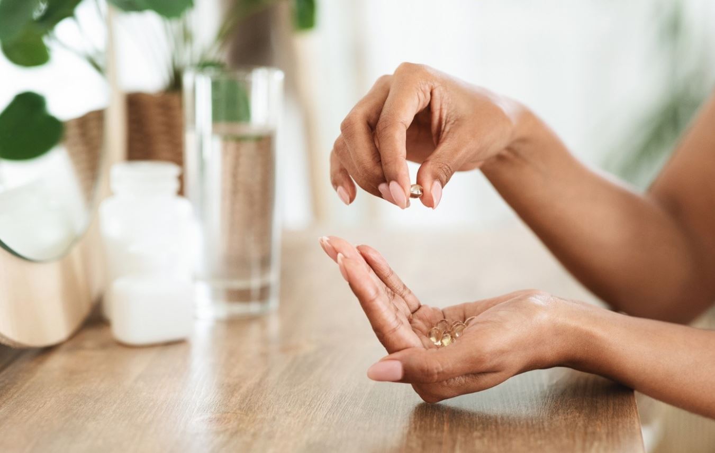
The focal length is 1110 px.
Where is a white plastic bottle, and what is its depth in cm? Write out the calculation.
Location: (148, 253)
Edges: (144, 160), (152, 342)
Size in the image = sqrt((152 - 144)^2 + (342 - 160)^2) = 182 px
Real size ≈ 10.4 cm
Distance = focal length * real size / size in the image = 1110 * 10.4 / 182 = 63.4 cm
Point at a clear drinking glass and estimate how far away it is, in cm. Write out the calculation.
Location: (233, 185)
Edges: (228, 69), (237, 316)
Size in the image = sqrt((237 - 228)^2 + (316 - 69)^2) = 247 px
Real size ≈ 15.1 cm
Distance = focal length * real size / size in the image = 1110 * 15.1 / 247 = 67.9 cm
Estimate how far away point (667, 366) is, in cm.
56.1
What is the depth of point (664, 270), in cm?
71.2
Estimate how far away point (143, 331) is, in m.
0.624
